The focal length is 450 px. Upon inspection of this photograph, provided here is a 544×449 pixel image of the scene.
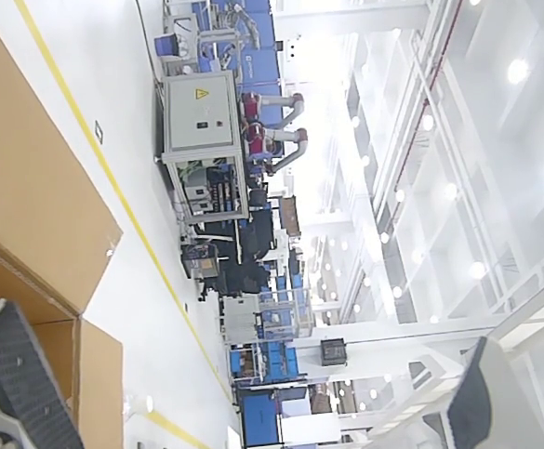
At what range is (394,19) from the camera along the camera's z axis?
7.024 meters

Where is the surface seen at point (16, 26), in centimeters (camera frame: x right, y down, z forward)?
(-113.5, -87.4, 211.6)

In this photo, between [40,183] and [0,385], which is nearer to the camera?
[0,385]

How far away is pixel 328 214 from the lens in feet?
25.279

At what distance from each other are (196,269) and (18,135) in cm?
498.1

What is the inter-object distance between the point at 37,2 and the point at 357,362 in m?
5.515

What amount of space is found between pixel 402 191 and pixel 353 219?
88.5 centimetres

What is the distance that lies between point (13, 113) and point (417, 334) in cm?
626.2

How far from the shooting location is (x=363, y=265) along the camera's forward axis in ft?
24.674

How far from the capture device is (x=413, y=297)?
7013 millimetres

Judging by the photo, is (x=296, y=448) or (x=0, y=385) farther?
(x=296, y=448)

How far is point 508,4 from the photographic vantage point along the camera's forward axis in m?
5.383

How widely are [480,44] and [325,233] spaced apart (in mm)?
3371

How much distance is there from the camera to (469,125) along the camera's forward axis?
5902 mm

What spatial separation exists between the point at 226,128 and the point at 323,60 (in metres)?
3.638

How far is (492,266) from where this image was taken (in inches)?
219.64

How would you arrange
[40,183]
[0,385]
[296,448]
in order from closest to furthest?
1. [0,385]
2. [40,183]
3. [296,448]

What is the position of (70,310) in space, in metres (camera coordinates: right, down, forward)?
(-0.224, 0.092, 0.479)

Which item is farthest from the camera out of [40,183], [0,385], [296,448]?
[296,448]

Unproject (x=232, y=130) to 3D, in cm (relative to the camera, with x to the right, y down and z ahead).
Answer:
(-39.0, -89.3, 459.6)

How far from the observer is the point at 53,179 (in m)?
0.442

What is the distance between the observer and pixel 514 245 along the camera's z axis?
516.9 cm
